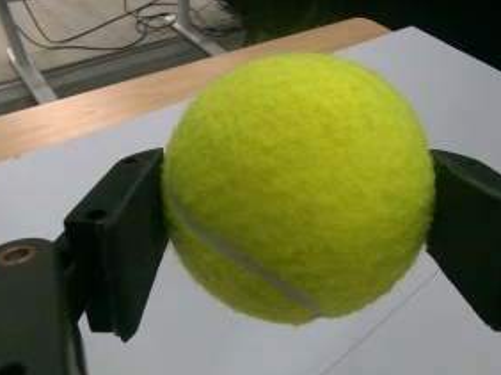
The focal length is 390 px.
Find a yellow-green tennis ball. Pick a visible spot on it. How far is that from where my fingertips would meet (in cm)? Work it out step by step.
Where the fingertips would meet: pixel (286, 193), depth ~ 10.8 cm
Yellow-green tennis ball: pixel (299, 176), depth ~ 6.5 cm
Forward = object depth - fingertip depth = 6.5 - 10.8 = -4.3 cm
Right of the fingertips ~ 0.0 cm
Down from the fingertips ~ -0.1 cm
Straight-line distance = sqrt(forward**2 + right**2 + down**2) = sqrt((-4.3)**2 + 0.0**2 + (-0.1)**2) = 4.3 cm
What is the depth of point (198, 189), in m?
0.07
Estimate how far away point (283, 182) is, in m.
0.07
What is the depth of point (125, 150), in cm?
35.9
